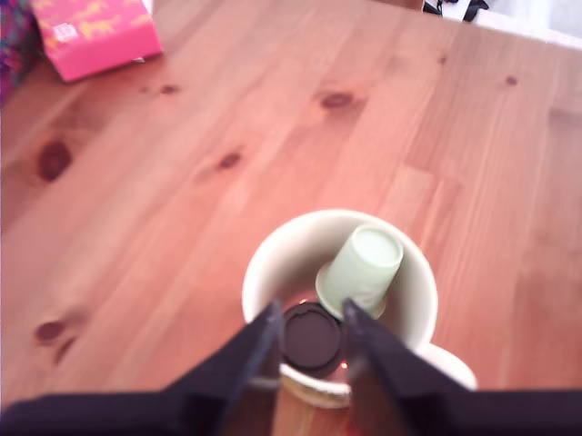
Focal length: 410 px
the pink box at pixel (95, 34) to the black capsule at pixel (310, 338) depth separation: 0.15 metres
dist the pink box at pixel (95, 34) to the pale mint green capsule at pixel (361, 271): 0.31 metres
dist the surface at (160, 385) to the black capsule at pixel (310, 338): 0.10 metres
line length the surface at (334, 198) to the surface at (405, 247): 0.12 metres
Euclidean the surface at (298, 69)–the surface at (116, 69): 0.16 metres
